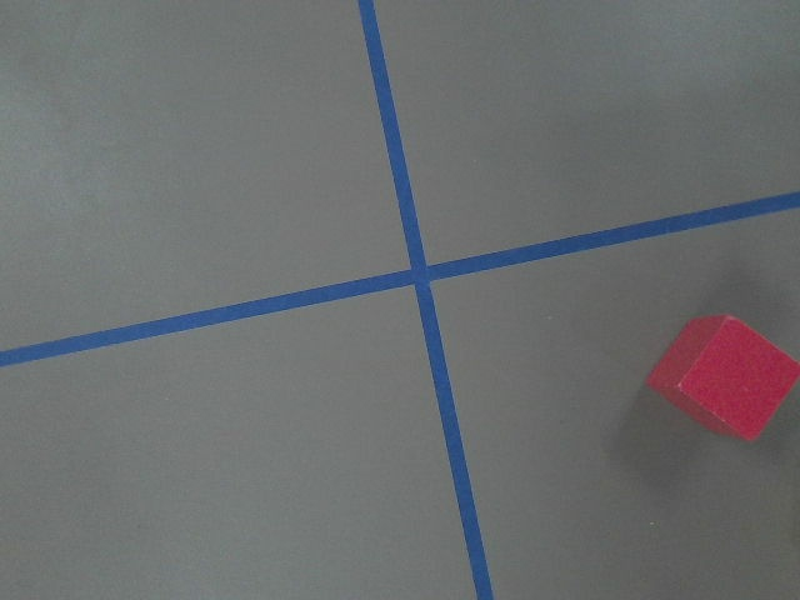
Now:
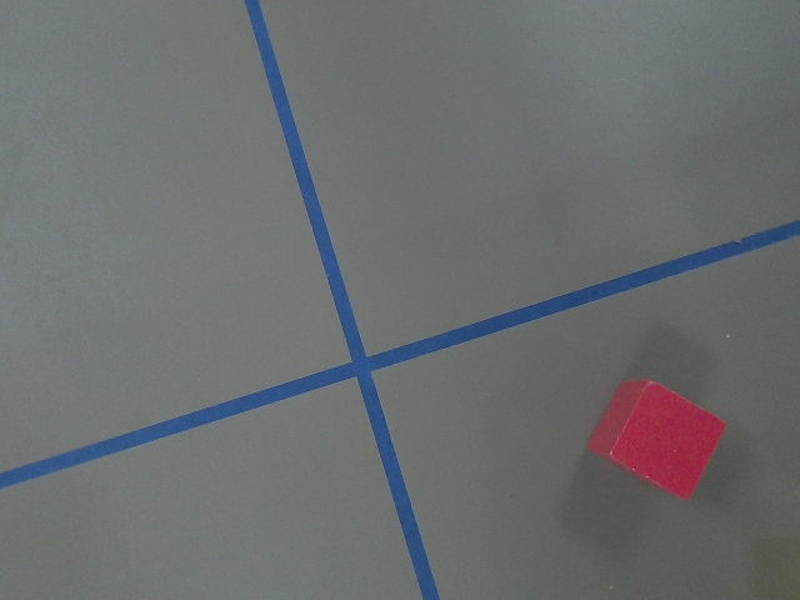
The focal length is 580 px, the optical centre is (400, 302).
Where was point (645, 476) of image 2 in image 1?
[711, 412]
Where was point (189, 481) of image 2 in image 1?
[233, 372]
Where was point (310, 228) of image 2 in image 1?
[381, 124]
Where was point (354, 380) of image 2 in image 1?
[411, 288]
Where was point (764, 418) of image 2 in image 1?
out of view
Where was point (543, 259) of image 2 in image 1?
[623, 183]
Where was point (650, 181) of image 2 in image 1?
[747, 113]
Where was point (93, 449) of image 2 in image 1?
[137, 329]
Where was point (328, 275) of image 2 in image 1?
[394, 176]
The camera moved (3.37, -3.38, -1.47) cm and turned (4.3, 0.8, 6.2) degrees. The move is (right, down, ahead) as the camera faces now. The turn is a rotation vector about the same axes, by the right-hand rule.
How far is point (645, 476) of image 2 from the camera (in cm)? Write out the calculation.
Match in image 1: (711, 412)
Lens distortion: small
Without the rotation = (711, 412) rotated by (-4.3, -0.8, -6.2) degrees = (718, 422)
Parallax in x = 718 − 645 = 73 px
Pixels from centre = 718 − 400 = 318 px
Depth = (focal length × move right − pixels from centre × move ahead) / parallax = (580 × 3.37 − 318 × (-1.47)) / 73 = (1954.6 − (-467.46)) / 73 = 2422.06 / 73 = 33.2 cm
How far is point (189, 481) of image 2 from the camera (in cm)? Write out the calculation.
Match in image 1: (233, 372)
Lens distortion: small
Without the rotation = (233, 372) rotated by (-4.3, -0.8, -6.2) degrees = (233, 435)
Parallax in y = 435 − 481 = -46 px
Pixels from centre = 435 − 302 = 133 px
Depth = (focal length × move down − pixels from centre × move ahead) / parallax = (580 × (-3.38) − 133 × (-1.47)) / (-46) = (-1960.4 − (-195.51)) / (-46) = -1764.89 / (-46) = 38.4 cm
